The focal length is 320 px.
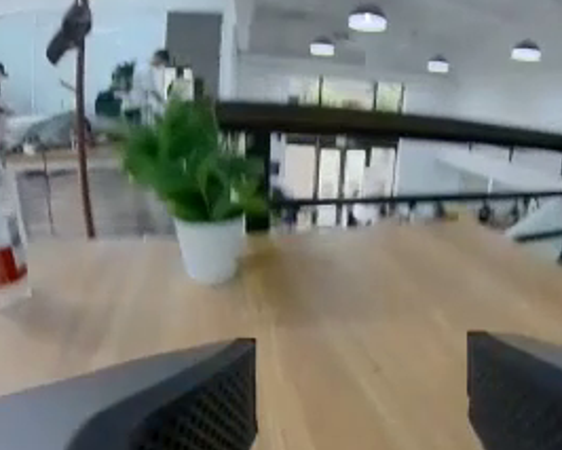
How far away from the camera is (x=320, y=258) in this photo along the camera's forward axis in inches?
23.65

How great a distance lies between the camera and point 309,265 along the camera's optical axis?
577 millimetres

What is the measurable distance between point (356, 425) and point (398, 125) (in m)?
0.755

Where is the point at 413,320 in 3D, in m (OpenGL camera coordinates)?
(0.178, -0.137, -0.413)

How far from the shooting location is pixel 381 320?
1.376 feet

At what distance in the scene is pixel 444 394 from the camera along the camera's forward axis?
0.288m

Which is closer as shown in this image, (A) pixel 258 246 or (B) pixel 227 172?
(B) pixel 227 172

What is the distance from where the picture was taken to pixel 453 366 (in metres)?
0.321

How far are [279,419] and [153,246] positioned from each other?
0.447 metres

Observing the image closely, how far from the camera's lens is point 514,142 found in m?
0.850

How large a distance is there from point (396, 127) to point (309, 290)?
552 mm

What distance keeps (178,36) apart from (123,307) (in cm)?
596.1

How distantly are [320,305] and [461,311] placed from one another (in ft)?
0.700

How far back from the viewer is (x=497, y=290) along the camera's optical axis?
46.8 cm

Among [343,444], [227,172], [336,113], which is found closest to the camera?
[343,444]

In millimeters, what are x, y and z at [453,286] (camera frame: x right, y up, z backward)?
(289, -112, -492)

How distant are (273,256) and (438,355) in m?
0.346

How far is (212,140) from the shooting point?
44.4 cm

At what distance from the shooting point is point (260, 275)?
541 millimetres

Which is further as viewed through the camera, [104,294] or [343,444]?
[104,294]

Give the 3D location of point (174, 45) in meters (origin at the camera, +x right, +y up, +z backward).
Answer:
(-1.989, 3.050, -5.155)

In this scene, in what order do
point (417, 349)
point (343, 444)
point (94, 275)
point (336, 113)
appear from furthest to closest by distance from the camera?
point (336, 113), point (94, 275), point (417, 349), point (343, 444)

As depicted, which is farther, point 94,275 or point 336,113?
point 336,113
